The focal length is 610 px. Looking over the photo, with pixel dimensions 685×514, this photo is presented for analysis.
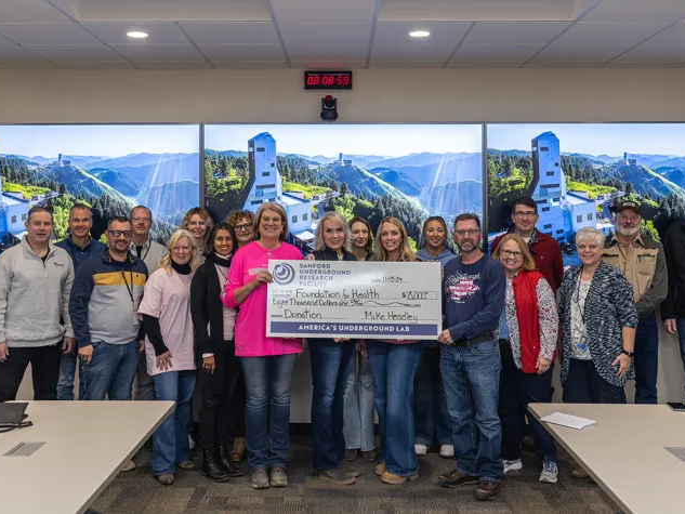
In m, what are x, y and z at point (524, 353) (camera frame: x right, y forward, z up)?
(1.06, 3.54, -0.56)

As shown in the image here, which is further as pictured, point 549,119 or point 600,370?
point 549,119

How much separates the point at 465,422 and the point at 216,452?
1553mm

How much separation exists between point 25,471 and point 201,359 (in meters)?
1.77

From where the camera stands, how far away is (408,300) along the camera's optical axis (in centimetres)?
344

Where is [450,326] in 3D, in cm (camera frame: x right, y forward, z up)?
(60, 339, -39)

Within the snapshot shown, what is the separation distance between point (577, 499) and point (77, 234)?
11.7ft

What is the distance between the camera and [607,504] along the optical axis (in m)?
3.41

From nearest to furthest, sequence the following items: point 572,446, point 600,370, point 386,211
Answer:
point 572,446 → point 600,370 → point 386,211

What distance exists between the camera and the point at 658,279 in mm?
4147

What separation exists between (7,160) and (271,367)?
2.74 meters

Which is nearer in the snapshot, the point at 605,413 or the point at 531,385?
the point at 605,413

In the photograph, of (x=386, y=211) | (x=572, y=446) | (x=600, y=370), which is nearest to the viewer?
(x=572, y=446)

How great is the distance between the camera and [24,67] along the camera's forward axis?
4643 mm

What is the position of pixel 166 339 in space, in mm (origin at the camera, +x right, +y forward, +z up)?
(-1042, 3614, -486)

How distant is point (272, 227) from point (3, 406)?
5.28 ft

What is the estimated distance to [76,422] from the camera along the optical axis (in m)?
2.40

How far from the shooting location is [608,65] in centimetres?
459

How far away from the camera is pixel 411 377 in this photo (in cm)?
350

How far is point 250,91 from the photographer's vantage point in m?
4.69

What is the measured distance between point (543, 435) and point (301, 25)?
9.46 ft

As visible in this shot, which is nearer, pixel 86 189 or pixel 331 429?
pixel 331 429

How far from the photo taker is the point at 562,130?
4.62 metres
